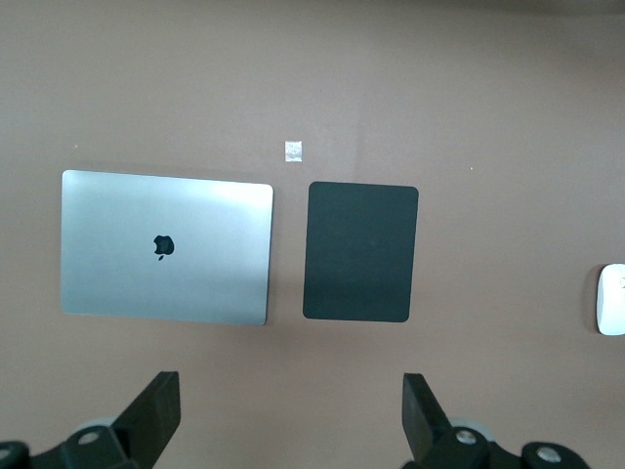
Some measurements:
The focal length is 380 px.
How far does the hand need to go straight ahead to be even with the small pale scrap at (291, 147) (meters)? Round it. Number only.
0.41

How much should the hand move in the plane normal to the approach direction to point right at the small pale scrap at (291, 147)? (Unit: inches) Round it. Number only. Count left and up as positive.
(1, 6)

